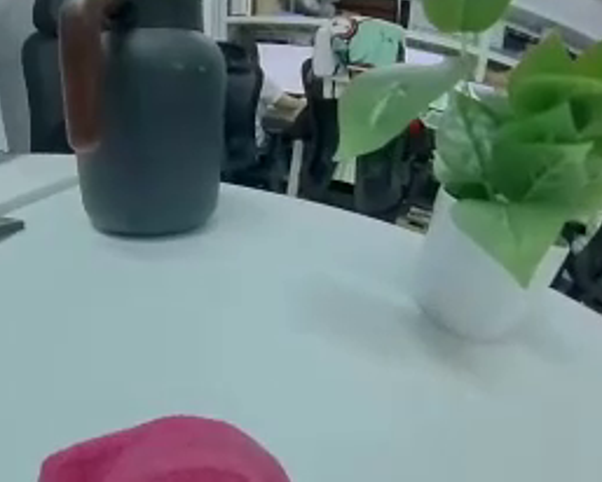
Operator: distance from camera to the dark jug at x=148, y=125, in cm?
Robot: ~26.3 cm
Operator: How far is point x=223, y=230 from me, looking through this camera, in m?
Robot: ~0.350 m
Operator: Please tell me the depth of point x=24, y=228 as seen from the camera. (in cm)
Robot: ~29.8 cm
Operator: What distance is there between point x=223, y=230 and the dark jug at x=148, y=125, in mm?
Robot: ~124 mm
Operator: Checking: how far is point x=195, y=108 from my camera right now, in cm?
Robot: ~28.2 cm
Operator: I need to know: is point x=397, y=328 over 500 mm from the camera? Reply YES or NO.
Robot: NO
